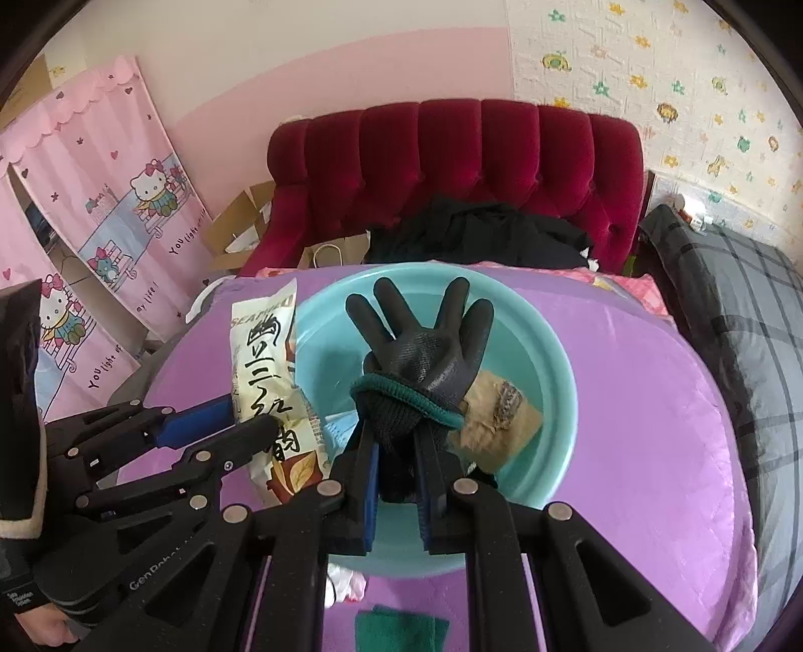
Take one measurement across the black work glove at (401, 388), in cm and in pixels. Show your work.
Physical size ≈ 5.3 cm
Opposite edges: (352, 392), (471, 383)
Size in pixels = √((471 − 352)² + (392 − 383)²) = 119 px
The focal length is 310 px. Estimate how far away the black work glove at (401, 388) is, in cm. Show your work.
Distance = focal length × physical size / size in pixels = 310 × 5.3 / 119 = 13.8 cm
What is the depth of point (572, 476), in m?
0.240
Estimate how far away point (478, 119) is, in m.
0.689
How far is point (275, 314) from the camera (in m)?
0.168
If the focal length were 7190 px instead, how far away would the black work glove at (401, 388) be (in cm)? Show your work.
Distance = focal length × physical size / size in pixels = 7190 × 5.3 / 119 = 320.2 cm
